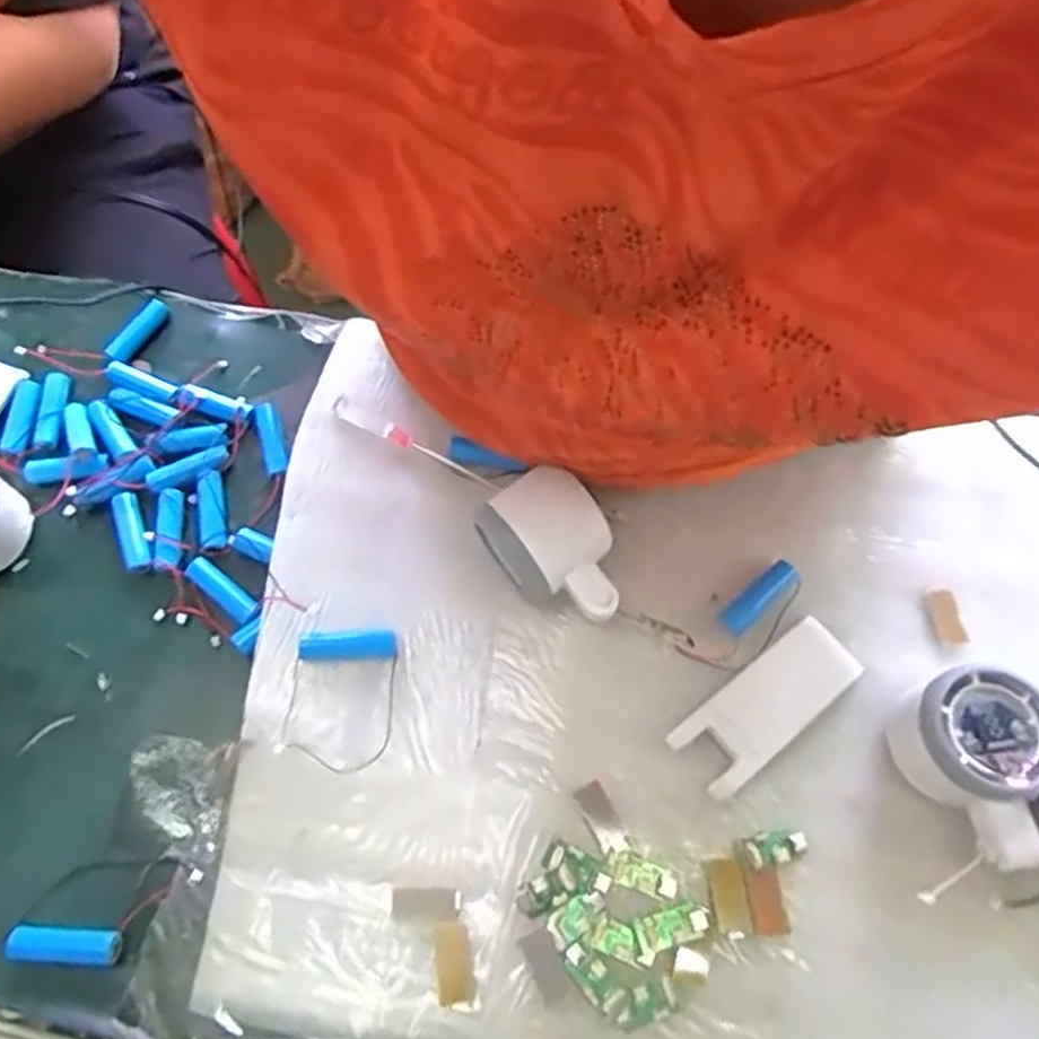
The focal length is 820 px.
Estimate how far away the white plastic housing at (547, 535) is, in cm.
43.1
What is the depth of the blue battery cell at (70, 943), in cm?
38.2
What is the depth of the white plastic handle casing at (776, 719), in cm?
41.2
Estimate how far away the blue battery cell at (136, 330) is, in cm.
54.1
